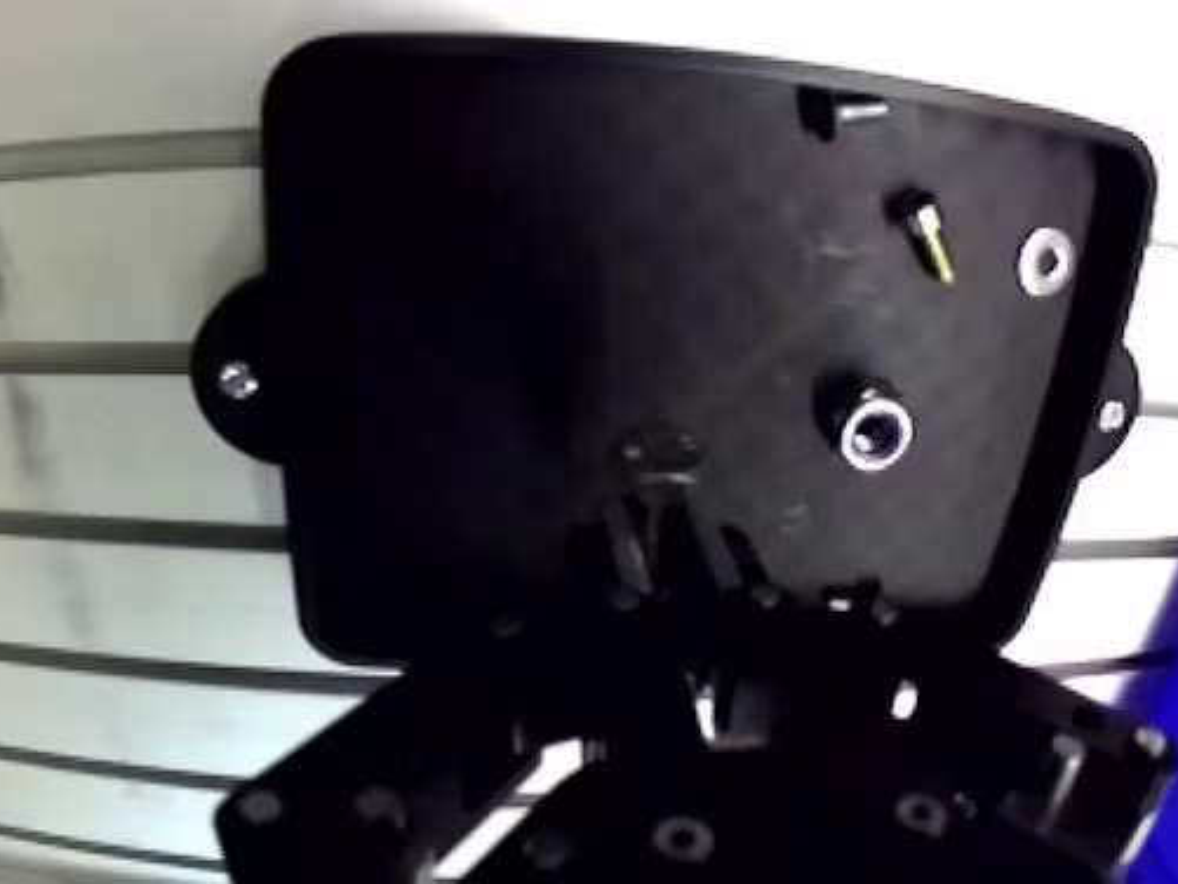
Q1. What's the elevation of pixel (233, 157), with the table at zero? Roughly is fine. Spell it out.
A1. zero centimetres

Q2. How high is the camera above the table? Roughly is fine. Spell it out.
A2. nineteen centimetres

